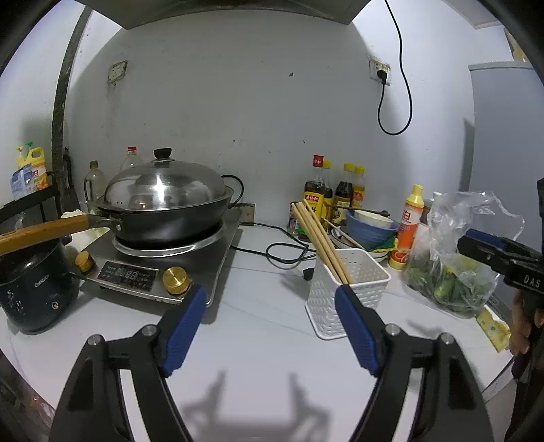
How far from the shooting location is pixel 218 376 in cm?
22.6

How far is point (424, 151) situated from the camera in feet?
2.08

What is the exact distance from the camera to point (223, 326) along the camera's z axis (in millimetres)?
315

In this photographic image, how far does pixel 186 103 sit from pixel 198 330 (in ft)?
2.22

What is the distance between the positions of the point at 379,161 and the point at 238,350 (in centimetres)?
73.5

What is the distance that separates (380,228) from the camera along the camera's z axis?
0.48m

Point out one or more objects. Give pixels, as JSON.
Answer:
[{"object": "white perforated utensil basket", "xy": [360, 279]}]

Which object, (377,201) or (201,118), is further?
(377,201)

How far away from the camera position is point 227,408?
183 mm

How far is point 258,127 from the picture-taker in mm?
618

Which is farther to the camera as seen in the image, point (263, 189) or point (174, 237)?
point (263, 189)

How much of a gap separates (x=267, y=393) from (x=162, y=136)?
2.522ft

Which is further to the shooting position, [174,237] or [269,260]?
[269,260]

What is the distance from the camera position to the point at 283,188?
0.70 metres

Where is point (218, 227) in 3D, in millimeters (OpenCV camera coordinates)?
(-114, -10, 456)

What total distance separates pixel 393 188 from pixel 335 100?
15.74 inches

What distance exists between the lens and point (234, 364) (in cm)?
24.9

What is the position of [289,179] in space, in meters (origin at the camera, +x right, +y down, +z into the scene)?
(0.068, -0.179, 0.689)
